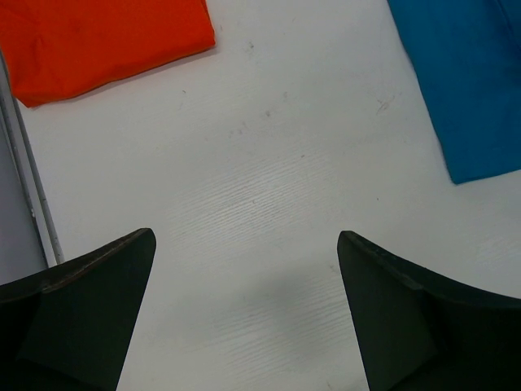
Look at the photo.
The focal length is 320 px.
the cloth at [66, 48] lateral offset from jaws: 21.6 cm to the left.
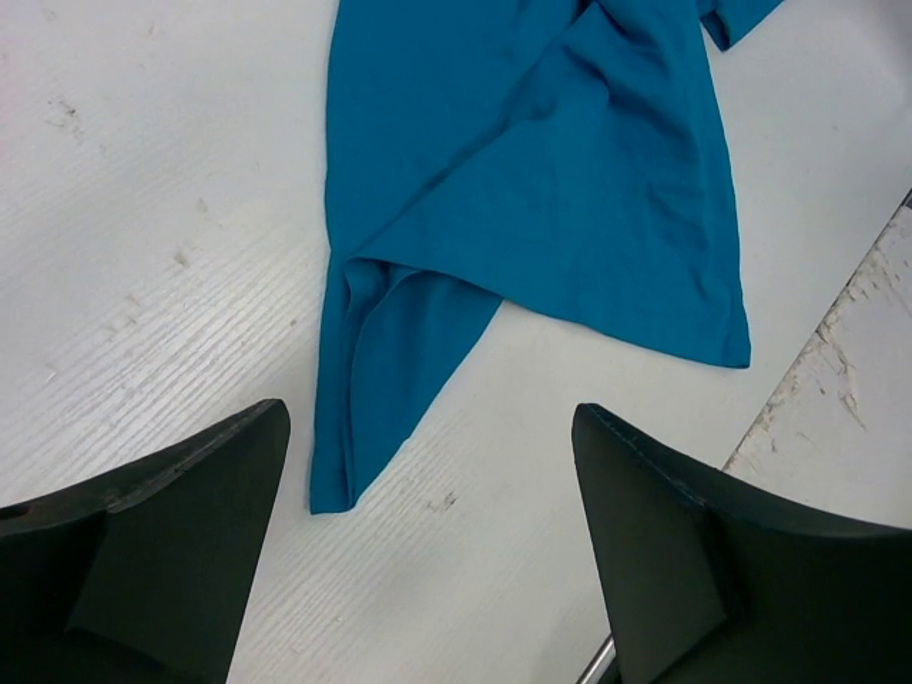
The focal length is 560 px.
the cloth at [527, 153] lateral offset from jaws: 4.9 cm to the right.
